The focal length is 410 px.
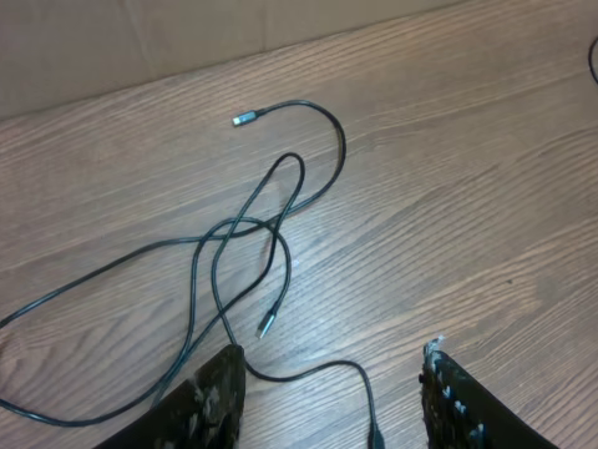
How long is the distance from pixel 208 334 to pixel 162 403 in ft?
1.296

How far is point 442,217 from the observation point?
1.659 ft

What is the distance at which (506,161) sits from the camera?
1.764 feet

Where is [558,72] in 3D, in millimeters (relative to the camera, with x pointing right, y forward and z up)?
(405, 589, 237)

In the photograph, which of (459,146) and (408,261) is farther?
(459,146)

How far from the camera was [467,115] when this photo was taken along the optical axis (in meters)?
0.550

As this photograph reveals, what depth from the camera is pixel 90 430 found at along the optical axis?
41.2cm

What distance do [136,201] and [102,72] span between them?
0.484 feet

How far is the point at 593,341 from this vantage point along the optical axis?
48.3 cm

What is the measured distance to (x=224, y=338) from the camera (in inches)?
17.51

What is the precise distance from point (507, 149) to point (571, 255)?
169 mm

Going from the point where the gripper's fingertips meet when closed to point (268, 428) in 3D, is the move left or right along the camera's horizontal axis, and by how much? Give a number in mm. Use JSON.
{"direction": "left", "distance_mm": 40}

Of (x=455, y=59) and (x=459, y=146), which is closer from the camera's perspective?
(x=459, y=146)

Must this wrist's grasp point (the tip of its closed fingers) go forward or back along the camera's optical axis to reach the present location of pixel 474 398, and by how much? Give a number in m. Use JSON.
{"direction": "back", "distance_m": 0.029}

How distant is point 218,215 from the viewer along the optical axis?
0.479 meters

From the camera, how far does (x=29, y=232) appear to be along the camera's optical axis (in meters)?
0.455

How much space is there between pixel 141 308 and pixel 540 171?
54.0 cm

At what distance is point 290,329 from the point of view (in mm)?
453

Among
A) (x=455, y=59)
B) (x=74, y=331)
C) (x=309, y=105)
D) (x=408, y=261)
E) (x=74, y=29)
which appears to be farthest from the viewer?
(x=455, y=59)

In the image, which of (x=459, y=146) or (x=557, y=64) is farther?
(x=557, y=64)

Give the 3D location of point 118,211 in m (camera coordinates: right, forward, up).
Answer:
(-0.198, 0.470, 0.015)

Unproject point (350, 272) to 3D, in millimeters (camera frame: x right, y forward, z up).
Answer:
(62, 476, -57)

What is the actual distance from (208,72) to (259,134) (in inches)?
4.08

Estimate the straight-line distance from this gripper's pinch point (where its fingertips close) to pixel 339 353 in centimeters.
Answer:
37.5

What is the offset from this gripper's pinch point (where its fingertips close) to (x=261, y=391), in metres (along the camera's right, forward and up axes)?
(-0.048, 0.339, -0.143)

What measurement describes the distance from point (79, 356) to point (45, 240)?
12.8 centimetres

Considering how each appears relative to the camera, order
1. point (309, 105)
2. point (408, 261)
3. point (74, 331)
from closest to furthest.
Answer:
point (74, 331)
point (408, 261)
point (309, 105)
